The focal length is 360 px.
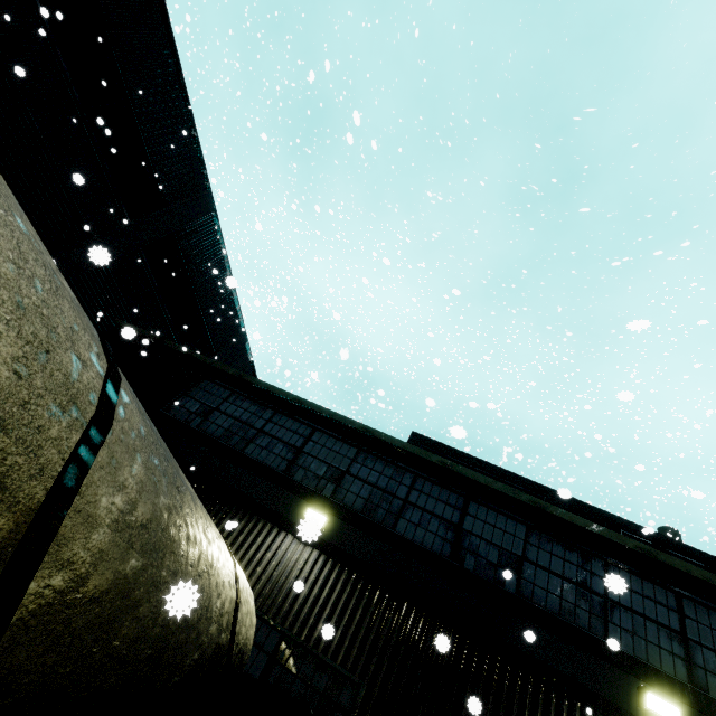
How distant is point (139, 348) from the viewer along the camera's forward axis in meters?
10.8

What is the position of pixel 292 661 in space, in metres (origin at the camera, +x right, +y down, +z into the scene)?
(-1.05, 4.87, 5.74)

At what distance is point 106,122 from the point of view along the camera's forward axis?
39.4 ft

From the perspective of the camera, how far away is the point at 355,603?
621 cm

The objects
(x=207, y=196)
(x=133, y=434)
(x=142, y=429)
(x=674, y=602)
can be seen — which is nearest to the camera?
(x=133, y=434)

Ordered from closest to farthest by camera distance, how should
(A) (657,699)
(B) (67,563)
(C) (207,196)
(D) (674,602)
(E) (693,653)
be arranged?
(B) (67,563), (A) (657,699), (E) (693,653), (D) (674,602), (C) (207,196)

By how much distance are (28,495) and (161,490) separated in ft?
3.26

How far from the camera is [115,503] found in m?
1.82

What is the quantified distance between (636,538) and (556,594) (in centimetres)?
567

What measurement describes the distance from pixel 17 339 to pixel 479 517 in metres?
8.02

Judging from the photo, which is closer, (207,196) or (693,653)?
(693,653)

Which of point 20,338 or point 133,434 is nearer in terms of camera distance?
point 20,338

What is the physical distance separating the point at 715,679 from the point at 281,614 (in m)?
7.04

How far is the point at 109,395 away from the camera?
1.79m

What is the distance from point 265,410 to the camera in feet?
30.9

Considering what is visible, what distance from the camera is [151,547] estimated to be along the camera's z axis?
216 cm

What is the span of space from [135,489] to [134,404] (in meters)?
0.51

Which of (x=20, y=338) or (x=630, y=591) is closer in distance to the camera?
(x=20, y=338)

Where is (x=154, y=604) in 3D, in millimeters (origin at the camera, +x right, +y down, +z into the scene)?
(-1295, 1573, 2283)

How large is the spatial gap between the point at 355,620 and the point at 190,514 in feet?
15.5

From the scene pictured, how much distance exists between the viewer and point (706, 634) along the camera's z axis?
612cm

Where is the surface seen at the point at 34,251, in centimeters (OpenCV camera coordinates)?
(-131, -43, 145)

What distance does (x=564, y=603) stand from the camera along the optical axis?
640 centimetres
